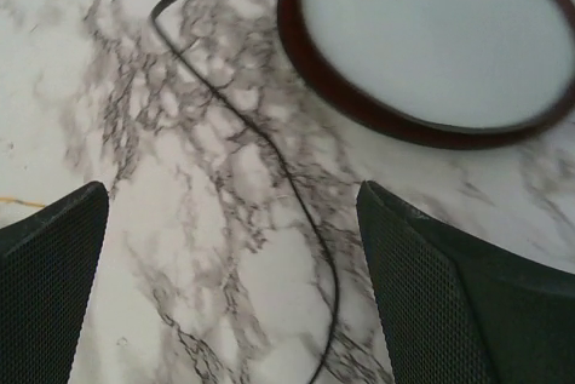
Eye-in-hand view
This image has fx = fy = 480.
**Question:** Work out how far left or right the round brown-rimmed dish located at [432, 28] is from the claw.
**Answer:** 13.4 cm right or so.

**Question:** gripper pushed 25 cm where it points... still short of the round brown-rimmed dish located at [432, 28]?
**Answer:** Nope

